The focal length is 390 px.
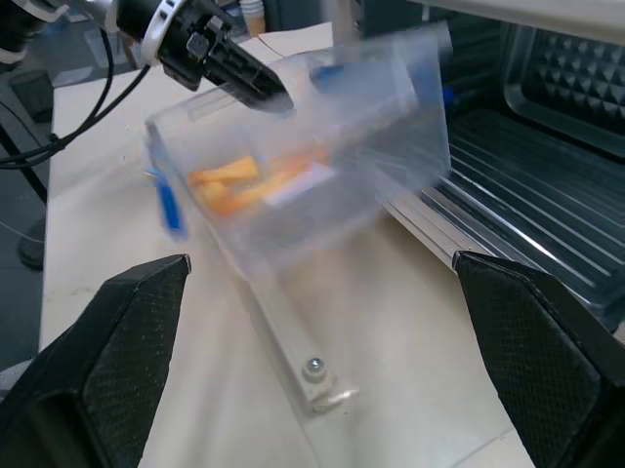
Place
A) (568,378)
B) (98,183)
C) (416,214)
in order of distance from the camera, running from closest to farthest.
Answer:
(568,378) < (416,214) < (98,183)

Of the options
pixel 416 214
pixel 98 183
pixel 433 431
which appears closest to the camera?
pixel 433 431

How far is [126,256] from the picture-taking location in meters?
0.333

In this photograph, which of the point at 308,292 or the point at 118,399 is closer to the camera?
the point at 118,399

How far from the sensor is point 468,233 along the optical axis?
261mm

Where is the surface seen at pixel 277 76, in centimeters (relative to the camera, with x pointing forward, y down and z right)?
(29.0, -11.8, -2.1)

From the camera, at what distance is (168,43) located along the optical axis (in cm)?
26.4

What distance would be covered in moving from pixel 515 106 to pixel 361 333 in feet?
0.899

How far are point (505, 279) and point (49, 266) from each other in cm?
37.2

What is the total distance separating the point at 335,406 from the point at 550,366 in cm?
17.2

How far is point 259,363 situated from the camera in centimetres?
24.3

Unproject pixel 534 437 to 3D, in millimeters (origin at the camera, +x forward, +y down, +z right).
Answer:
(68, 37, 41)

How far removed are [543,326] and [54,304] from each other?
1.120 feet

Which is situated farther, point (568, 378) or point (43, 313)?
point (43, 313)

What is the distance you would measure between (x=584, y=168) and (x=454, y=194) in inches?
4.33

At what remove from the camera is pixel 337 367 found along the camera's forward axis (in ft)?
0.769

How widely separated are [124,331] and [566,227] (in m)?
0.281

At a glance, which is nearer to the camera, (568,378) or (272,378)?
(568,378)

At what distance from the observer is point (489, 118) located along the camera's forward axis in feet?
1.197

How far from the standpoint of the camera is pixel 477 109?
1.203 ft

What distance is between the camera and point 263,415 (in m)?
0.218

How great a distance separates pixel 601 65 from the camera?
303mm

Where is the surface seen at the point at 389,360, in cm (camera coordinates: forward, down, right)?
(23.3, 7.8, 5.0)
